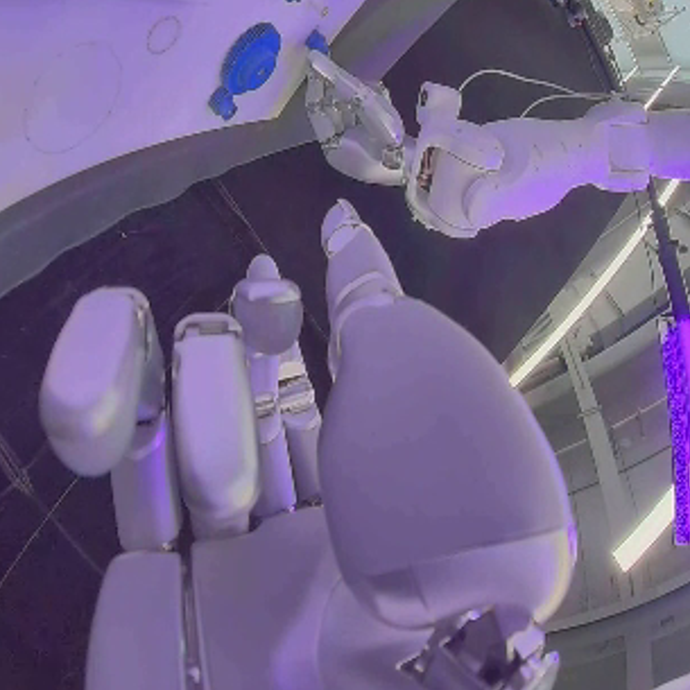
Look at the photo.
Depth comparison of point 200,23 and point 467,288: the farther is point 467,288.
Between point 311,245 and point 596,213, the greater distance from the camera belongs to point 596,213.
When point 143,111 and point 277,179 are compared by camera distance, the farther is point 277,179.
